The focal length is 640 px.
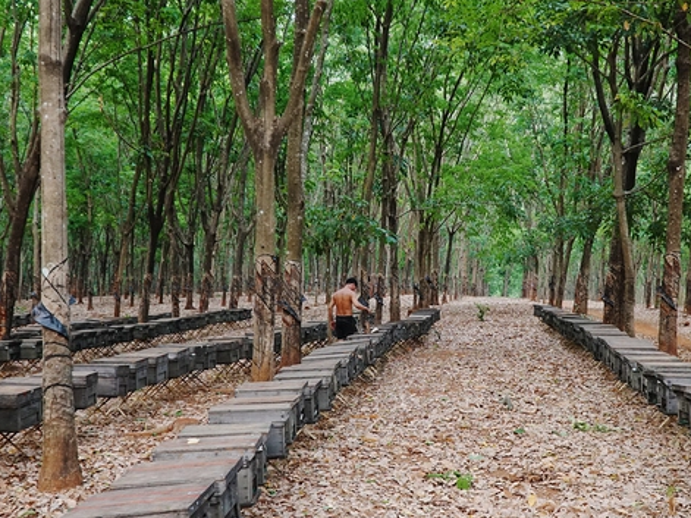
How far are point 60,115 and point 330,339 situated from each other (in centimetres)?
924

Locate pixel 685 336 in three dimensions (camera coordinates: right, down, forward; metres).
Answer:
(9.72, 2.22, 17.61)

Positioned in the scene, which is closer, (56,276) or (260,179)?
(56,276)

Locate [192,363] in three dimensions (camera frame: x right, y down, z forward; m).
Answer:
(-2.44, 1.68, 10.47)

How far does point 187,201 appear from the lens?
3422cm

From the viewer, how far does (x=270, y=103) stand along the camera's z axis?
29.9 feet

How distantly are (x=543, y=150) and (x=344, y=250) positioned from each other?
1162cm

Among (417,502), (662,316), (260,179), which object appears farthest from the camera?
(662,316)

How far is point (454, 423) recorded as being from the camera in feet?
26.8

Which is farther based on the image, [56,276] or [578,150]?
[578,150]

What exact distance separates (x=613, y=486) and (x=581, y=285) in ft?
51.9

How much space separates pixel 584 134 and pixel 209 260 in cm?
1377

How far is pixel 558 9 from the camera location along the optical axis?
10.8 meters

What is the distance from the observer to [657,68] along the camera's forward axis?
15.2m

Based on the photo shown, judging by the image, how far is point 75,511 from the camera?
3809 mm

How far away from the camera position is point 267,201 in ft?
29.6

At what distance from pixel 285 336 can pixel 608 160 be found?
56.4ft

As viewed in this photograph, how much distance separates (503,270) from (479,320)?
1991 inches

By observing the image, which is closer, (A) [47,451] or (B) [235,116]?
(A) [47,451]

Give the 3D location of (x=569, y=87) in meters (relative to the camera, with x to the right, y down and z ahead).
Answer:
(7.78, -5.94, 21.67)

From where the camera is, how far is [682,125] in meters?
10.7

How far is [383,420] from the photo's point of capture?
27.9 ft

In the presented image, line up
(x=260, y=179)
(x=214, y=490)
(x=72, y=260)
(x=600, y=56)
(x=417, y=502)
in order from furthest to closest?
1. (x=72, y=260)
2. (x=600, y=56)
3. (x=260, y=179)
4. (x=417, y=502)
5. (x=214, y=490)
